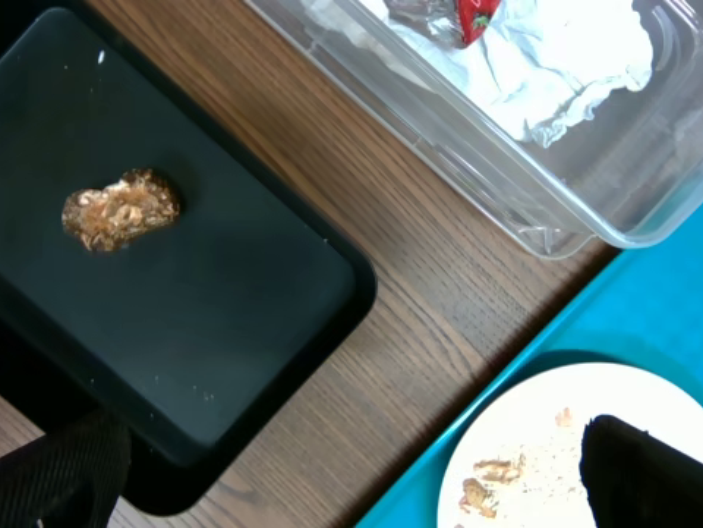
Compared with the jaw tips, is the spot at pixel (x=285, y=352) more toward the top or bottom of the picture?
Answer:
Top
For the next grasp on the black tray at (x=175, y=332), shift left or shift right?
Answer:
Left
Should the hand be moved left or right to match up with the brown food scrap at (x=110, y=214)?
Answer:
Left
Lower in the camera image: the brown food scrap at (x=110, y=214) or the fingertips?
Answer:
The fingertips
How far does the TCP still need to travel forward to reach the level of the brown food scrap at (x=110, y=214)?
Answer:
18.6 cm
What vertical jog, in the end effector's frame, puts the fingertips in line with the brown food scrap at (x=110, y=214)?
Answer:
Down 2.2 cm
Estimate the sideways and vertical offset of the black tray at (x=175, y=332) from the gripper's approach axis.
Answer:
Left 11.4 cm, down 9.6 cm
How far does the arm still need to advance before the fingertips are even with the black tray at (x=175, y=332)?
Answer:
17.7 cm
